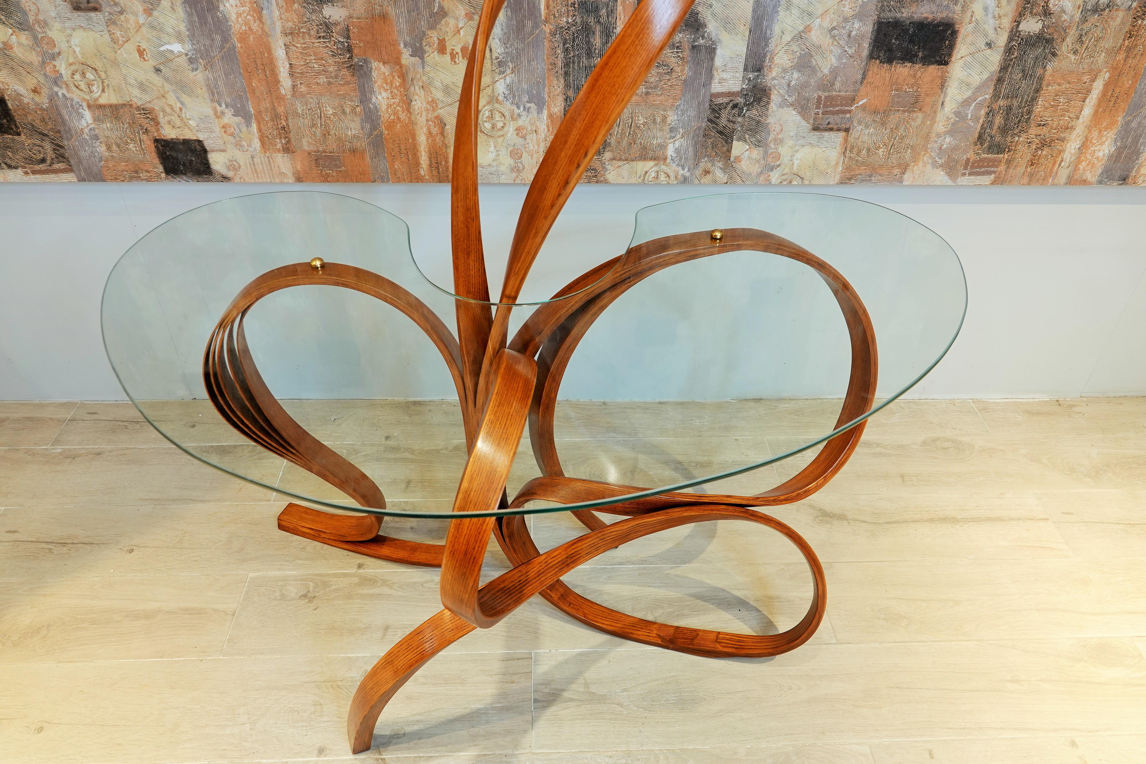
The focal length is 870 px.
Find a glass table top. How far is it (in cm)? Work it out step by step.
Location: (625, 384)
Opposite edges: (109, 349), (955, 336)
Size in pixels = √((955 - 109)² + (349 - 336)²) = 846 px
Physical size ≈ 119.8 cm
Distance = focal length × physical size / size in pixels = 870 × 119.8 / 846 = 123.2 cm
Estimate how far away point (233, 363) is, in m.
1.22
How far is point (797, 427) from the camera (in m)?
1.11
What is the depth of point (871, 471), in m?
1.82
